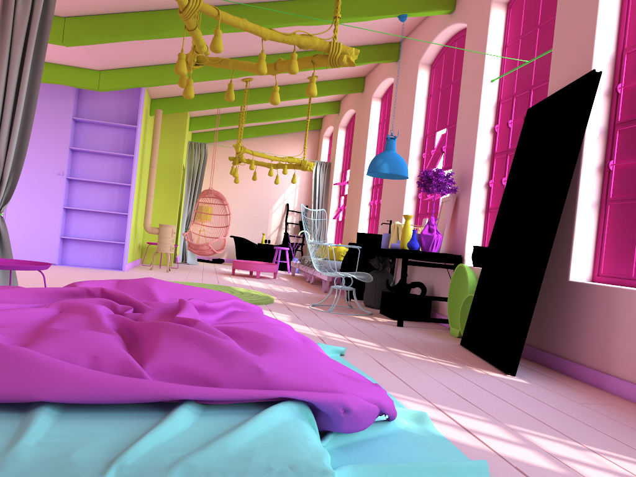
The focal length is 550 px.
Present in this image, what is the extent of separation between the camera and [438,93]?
767 cm

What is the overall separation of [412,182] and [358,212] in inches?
96.9

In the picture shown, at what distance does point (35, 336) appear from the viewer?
6.08 ft

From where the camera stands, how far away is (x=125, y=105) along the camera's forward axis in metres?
9.01

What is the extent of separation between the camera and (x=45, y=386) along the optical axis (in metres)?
1.56

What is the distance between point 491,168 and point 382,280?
6.88ft

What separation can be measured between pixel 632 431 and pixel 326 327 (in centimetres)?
285

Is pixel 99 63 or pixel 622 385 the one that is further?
pixel 99 63

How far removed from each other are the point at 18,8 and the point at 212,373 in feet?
12.9

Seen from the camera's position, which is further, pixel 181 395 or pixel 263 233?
pixel 263 233

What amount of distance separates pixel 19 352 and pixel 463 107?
18.8ft

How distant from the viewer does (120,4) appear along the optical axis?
5868mm

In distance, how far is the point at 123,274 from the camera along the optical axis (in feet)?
27.3

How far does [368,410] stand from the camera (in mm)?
2103

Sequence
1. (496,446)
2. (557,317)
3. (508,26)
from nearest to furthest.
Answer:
1. (496,446)
2. (557,317)
3. (508,26)

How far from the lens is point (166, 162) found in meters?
11.0

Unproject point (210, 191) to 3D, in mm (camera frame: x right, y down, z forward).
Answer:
(-2094, -1041, 10765)

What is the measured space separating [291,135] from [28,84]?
34.9 feet

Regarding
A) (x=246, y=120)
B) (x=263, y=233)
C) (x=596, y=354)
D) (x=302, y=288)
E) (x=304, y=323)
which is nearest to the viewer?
(x=596, y=354)

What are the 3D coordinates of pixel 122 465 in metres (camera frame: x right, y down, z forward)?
(-0.49, 0.55, 1.37)

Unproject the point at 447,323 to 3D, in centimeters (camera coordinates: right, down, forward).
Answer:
(138, 84, 589)

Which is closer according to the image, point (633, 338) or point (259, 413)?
point (259, 413)

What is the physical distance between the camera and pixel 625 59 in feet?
13.6
